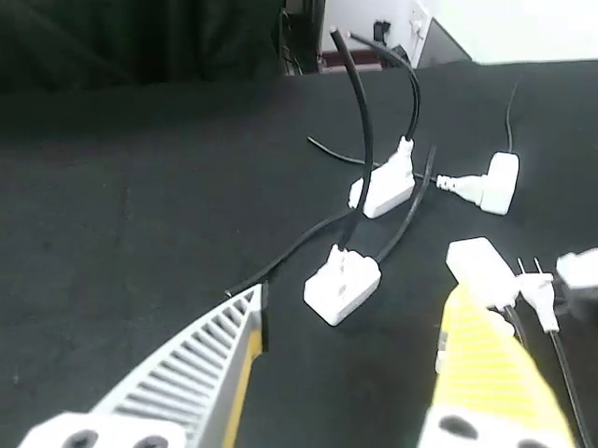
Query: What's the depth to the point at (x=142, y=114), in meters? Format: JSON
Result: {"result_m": 0.405}
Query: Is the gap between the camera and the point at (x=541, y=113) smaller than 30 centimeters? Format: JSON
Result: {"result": false}
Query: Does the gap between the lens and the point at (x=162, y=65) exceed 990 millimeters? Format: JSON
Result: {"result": false}
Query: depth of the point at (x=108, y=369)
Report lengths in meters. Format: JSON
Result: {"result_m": 0.252}
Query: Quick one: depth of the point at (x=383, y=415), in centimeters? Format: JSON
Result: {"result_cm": 23.9}
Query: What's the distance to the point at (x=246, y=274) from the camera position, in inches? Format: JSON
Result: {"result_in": 11.6}
